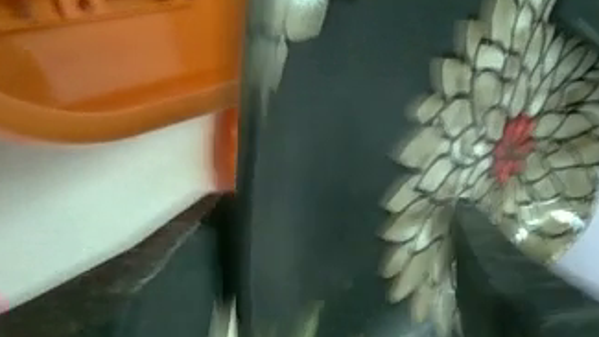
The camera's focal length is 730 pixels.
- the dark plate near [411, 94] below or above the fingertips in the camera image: above
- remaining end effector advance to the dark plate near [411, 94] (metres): 0.044
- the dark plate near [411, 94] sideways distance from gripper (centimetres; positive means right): +1.7
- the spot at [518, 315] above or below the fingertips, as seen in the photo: below
